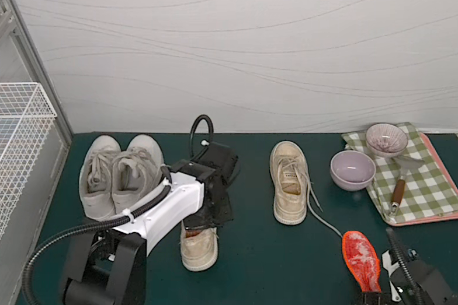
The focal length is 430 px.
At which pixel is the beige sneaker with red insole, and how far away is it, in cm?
(288, 160), 107.9 cm
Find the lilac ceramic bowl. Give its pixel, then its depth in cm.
(351, 169), 112.5 cm
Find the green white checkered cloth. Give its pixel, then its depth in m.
(419, 195), 1.096 m
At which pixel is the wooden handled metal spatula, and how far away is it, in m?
(406, 165), 1.136 m
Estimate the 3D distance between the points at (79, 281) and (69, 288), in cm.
1.9
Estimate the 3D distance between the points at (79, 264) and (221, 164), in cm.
32.7
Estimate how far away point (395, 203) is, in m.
1.065
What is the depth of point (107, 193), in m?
1.001
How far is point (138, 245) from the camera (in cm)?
51.6
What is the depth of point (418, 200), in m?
1.090
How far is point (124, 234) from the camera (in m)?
0.540
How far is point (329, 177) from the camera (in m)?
1.102
